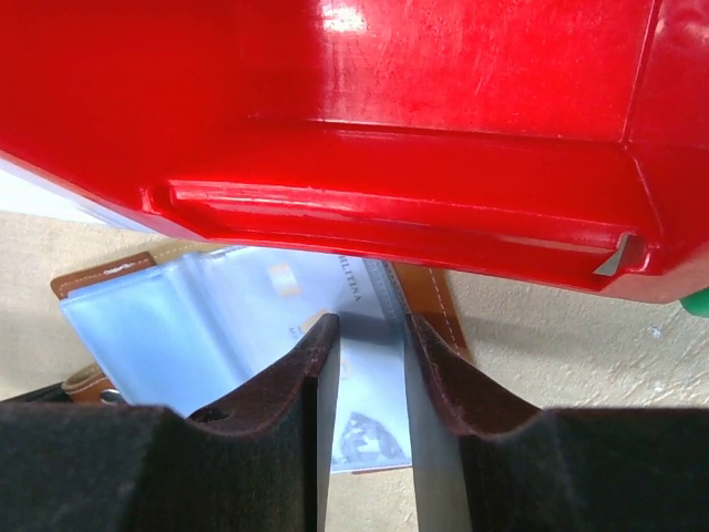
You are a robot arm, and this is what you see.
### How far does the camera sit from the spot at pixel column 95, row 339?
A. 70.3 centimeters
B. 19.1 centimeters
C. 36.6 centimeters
B

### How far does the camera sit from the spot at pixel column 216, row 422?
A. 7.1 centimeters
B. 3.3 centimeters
A

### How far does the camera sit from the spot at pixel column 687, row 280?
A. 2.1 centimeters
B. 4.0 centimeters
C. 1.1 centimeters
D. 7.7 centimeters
D

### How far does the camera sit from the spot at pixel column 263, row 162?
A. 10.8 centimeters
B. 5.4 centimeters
A

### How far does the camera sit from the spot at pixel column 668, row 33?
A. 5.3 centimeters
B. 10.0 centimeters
B

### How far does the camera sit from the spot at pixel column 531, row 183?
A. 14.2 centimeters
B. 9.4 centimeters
B

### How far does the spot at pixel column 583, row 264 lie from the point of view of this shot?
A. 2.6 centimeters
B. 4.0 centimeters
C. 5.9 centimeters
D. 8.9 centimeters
D

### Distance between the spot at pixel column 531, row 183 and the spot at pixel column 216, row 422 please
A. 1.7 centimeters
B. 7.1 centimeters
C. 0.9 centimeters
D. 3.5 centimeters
B

